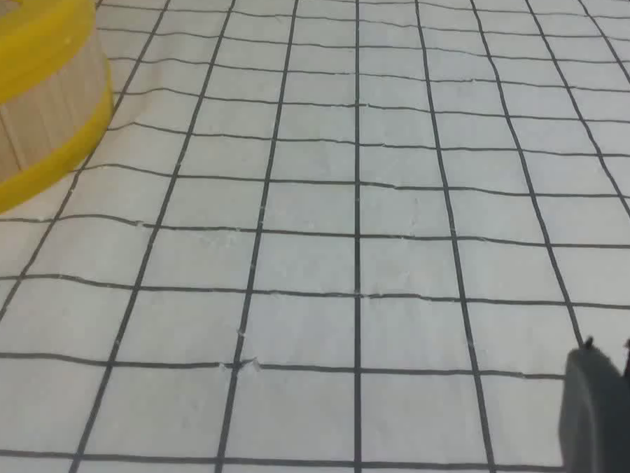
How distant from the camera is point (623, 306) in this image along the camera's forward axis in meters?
0.284

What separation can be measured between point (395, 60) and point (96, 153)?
214mm

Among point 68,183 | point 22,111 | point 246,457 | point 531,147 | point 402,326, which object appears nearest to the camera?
point 246,457

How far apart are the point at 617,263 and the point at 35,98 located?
0.292m

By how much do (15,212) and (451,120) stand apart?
0.250 m

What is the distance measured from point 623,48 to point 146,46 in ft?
1.159

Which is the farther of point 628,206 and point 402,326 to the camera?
point 628,206

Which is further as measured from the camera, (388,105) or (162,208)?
(388,105)

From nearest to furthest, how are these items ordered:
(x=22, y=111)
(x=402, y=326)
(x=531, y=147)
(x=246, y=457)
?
(x=246, y=457) → (x=402, y=326) → (x=22, y=111) → (x=531, y=147)

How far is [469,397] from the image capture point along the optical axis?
248 mm

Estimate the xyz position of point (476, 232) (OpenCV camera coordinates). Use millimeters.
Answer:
(82, -2, 319)

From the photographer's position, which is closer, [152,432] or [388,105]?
[152,432]

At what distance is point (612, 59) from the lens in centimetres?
46.1

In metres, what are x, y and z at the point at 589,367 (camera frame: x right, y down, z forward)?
(0.043, 0.021, 0.097)

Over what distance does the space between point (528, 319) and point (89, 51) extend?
26.2cm

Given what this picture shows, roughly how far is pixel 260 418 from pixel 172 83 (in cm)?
25.6

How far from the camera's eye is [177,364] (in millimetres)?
260

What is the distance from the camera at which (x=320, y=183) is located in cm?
34.7

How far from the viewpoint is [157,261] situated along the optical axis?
30.2cm

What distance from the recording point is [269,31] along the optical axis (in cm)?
48.0

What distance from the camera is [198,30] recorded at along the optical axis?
0.478 metres

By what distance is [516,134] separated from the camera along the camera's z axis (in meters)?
0.386

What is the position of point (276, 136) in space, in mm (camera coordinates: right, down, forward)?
(-22, -59, 379)
